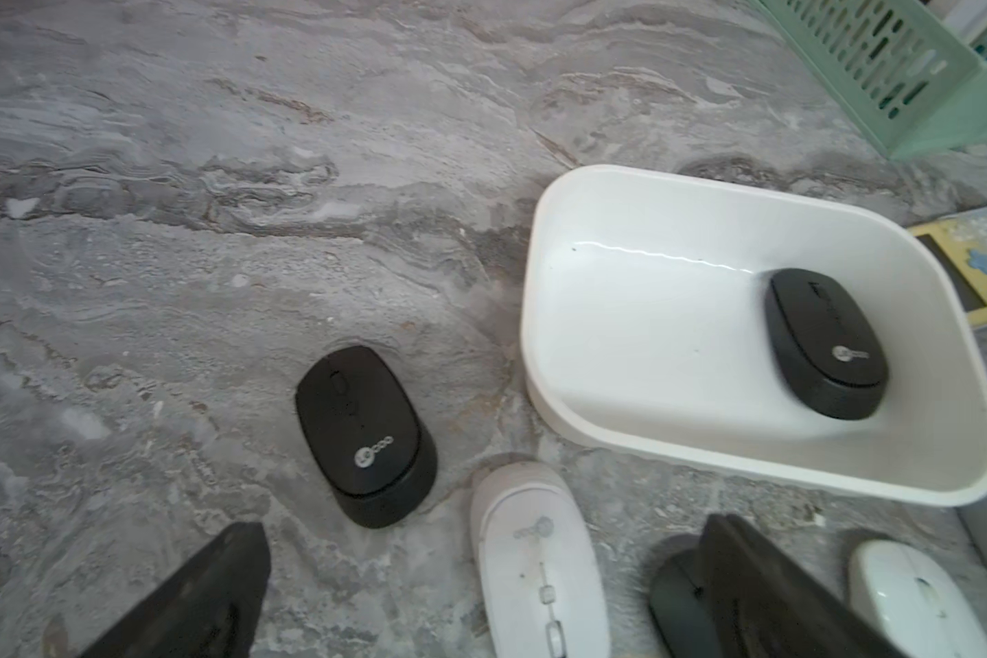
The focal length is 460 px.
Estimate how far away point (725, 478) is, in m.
0.265
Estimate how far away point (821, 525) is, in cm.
25.5
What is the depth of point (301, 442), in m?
0.264
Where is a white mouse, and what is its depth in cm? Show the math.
Position in the image: (543, 593)
Edges: (482, 584), (595, 561)
Apparent span = √((595 - 482)² + (584 - 561)²) = 115 px
True span ≈ 5.4 cm
Depth = focal length × true span / apparent span = 460 × 5.4 / 115 = 21.6 cm
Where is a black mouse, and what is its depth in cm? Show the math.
Position in the image: (369, 439)
Edges: (323, 357), (407, 513)
Apparent span = √((407 - 323)² + (513 - 357)²) = 177 px
True span ≈ 9.4 cm
Depth = focal length × true span / apparent span = 460 × 9.4 / 177 = 24.4 cm
